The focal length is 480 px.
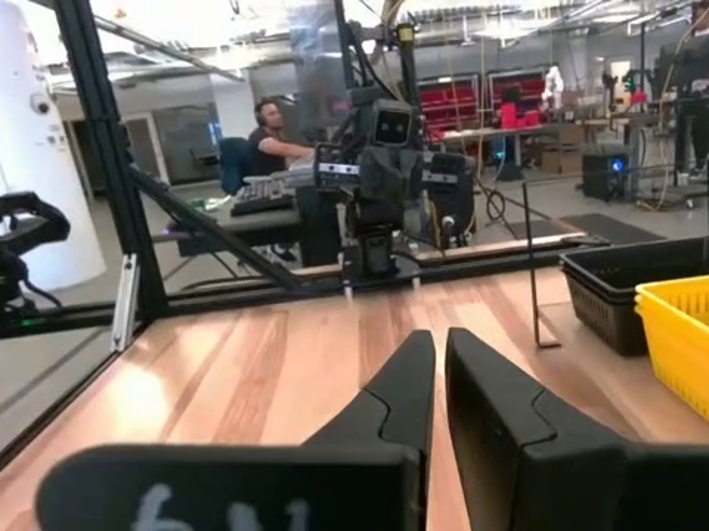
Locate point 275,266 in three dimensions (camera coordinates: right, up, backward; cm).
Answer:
(-12.4, -0.1, -77.8)

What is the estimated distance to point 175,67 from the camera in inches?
192.92

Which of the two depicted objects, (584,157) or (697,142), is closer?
(697,142)

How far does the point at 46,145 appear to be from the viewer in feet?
13.339

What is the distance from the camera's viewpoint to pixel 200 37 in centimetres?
482.7

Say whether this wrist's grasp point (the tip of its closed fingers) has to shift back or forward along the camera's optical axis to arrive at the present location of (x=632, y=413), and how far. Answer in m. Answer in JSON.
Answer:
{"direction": "forward", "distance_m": 0.210}

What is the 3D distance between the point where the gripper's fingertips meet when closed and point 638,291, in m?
0.287

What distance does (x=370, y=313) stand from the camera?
68.0 cm

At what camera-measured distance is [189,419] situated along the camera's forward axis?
0.484m

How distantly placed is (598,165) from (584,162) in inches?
6.65

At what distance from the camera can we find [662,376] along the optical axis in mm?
332

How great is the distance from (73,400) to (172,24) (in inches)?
200.70

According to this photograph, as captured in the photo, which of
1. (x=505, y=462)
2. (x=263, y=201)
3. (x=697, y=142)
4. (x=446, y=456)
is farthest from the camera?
(x=697, y=142)

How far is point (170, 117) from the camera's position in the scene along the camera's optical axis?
16.415 ft

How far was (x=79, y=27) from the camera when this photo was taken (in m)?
0.669

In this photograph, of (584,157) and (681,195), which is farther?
(584,157)

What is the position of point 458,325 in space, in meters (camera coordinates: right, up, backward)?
(0.133, -0.076, -0.597)

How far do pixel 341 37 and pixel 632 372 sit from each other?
0.818m

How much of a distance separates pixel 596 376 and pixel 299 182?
0.906 meters

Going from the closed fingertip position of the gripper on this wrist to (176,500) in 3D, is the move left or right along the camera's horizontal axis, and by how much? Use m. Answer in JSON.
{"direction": "left", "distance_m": 0.033}

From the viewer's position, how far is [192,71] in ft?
16.163

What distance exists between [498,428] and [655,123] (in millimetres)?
5563

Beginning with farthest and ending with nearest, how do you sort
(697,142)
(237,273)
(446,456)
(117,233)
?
(697,142) > (237,273) > (117,233) > (446,456)

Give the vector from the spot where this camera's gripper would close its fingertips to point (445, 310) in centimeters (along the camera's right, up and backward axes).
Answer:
(10.6, -4.3, -54.3)

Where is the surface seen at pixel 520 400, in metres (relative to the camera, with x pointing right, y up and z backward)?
(0.025, -0.020, -0.069)

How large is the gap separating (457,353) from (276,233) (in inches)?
43.28

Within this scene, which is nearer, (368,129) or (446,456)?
(446,456)
